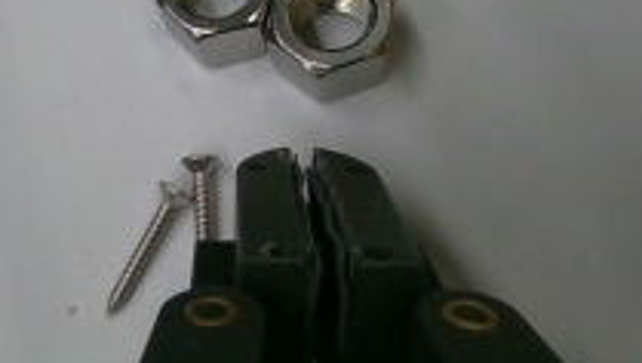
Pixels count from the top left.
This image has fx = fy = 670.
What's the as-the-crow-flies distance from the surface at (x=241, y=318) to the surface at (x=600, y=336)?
6.9 cm
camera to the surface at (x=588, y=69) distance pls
12.4 cm
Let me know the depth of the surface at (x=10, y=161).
12.1 cm
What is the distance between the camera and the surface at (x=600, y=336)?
11.0 cm
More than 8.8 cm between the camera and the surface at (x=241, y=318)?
No
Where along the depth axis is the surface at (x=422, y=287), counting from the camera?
7.3 cm
